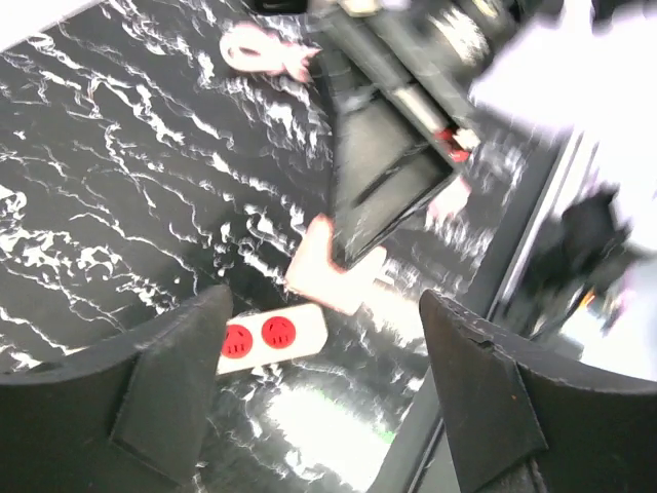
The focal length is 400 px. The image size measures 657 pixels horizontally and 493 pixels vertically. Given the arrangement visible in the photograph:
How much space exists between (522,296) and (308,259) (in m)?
0.40

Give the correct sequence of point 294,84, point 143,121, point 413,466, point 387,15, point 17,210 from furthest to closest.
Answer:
point 294,84 → point 143,121 → point 17,210 → point 413,466 → point 387,15

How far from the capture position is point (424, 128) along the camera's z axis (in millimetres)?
192

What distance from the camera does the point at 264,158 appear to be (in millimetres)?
541

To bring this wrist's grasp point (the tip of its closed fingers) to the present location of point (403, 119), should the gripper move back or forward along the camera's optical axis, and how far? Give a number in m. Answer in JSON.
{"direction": "forward", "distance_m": 0.048}

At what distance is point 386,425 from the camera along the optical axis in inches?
16.47

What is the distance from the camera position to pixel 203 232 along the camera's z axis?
0.48m

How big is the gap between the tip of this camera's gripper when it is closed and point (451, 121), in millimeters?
115

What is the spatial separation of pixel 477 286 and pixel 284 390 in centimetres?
27.7

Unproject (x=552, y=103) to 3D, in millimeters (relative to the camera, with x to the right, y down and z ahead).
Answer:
(383, -252, 681)

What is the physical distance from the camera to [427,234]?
0.53 m

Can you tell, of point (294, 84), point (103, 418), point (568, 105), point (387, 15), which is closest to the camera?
point (103, 418)

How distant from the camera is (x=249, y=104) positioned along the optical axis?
0.58 m

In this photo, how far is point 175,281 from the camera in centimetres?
44.6

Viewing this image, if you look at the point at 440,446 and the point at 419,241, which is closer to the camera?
the point at 440,446

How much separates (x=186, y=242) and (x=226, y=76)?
283mm

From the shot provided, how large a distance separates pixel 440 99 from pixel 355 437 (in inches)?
13.51

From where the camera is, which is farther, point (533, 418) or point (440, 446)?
point (440, 446)

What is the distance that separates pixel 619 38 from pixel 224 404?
716 millimetres

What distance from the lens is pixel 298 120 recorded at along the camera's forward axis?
58.2 centimetres

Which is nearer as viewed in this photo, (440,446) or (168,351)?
(168,351)

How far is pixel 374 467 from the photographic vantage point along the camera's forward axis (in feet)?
1.31

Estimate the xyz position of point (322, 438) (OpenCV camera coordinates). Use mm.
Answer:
(-7, 189, 402)

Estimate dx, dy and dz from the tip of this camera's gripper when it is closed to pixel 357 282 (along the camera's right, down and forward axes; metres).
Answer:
(0.017, -0.001, 0.072)

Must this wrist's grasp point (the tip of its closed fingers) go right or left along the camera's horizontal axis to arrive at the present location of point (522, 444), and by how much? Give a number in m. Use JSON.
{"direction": "right", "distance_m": 0.038}

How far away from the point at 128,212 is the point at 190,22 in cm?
36.0

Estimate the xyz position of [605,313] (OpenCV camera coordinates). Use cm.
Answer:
(36.3, 8.4, 52.3)
